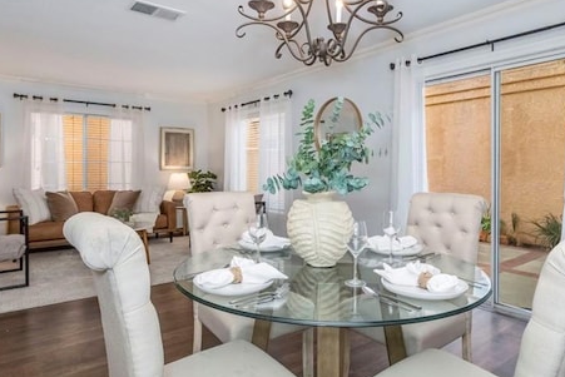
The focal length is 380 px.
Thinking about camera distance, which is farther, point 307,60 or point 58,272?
point 58,272

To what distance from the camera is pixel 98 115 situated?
6.17m

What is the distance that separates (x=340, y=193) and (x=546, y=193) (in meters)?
2.21

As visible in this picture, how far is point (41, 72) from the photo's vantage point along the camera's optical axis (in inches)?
201

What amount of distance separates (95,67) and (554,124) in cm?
496

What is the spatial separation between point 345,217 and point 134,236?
91 centimetres

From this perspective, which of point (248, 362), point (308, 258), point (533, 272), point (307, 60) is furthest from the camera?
point (533, 272)

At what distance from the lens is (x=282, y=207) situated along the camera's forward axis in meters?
5.27

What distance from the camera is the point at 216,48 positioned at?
4076 mm

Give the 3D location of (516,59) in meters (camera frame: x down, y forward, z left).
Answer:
(-1.00, 2.88, -1.82)

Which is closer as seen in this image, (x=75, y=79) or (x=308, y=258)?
(x=308, y=258)

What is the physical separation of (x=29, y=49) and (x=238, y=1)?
2.68m

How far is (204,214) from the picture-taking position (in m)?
2.32

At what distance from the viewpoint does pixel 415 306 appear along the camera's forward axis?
1.28 metres

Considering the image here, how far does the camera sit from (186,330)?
2.84 m

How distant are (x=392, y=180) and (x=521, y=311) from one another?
57.3 inches

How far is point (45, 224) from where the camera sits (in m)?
5.08

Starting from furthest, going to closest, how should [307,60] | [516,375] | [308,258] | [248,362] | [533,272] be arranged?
[533,272] > [307,60] > [308,258] > [248,362] > [516,375]

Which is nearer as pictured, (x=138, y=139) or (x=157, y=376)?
(x=157, y=376)

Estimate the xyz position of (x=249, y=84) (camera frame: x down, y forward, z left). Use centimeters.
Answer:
(-159, 576, 49)

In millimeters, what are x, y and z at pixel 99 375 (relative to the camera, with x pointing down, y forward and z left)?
(1038, 2226, 1019)

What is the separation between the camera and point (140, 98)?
653 cm

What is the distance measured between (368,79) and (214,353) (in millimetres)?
3310
